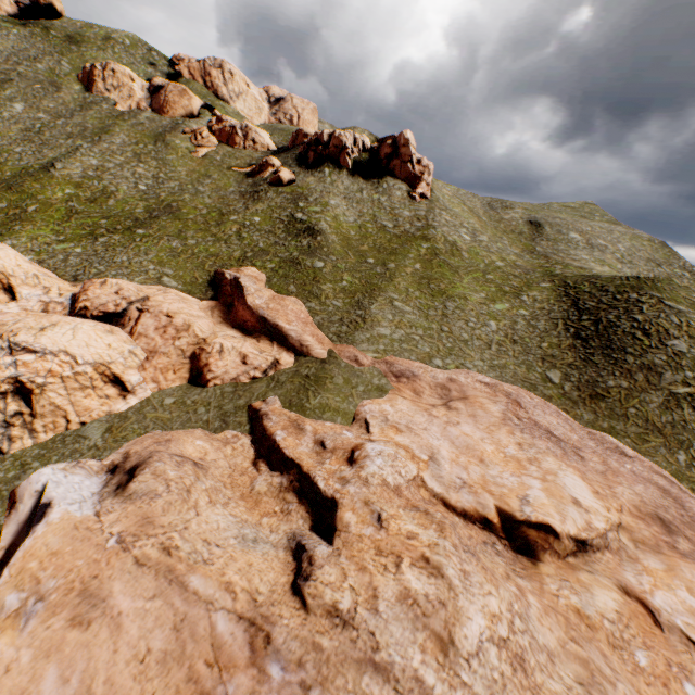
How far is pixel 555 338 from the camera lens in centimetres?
3347

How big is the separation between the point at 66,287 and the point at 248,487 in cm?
2914

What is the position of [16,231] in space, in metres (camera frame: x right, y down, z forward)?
(-39.25, -13.73, 41.25)

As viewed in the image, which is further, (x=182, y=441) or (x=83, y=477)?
(x=182, y=441)

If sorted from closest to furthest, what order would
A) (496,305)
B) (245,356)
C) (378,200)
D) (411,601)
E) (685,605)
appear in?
(411,601) → (685,605) → (245,356) → (496,305) → (378,200)

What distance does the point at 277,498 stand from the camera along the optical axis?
17.7 metres

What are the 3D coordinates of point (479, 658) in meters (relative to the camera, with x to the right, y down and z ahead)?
(4.27, 10.07, 11.25)

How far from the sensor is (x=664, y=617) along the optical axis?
49.8 feet

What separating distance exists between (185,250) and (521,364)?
3929 centimetres

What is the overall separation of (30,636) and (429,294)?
36.2 metres

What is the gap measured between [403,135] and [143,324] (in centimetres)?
5040

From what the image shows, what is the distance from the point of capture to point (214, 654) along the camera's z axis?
1118cm

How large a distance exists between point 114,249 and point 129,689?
42.2 metres

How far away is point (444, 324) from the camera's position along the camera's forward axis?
34.7m

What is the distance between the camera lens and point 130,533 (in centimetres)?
1318

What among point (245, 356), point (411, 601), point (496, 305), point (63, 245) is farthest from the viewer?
point (63, 245)

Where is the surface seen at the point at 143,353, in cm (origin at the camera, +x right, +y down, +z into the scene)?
(-1599, 47, 2728)

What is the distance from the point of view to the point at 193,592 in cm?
1212

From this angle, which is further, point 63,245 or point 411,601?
point 63,245

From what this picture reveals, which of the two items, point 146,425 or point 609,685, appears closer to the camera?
point 609,685

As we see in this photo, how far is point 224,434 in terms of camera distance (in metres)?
23.3

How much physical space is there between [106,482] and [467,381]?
78.5 ft

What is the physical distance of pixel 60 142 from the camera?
57.4m
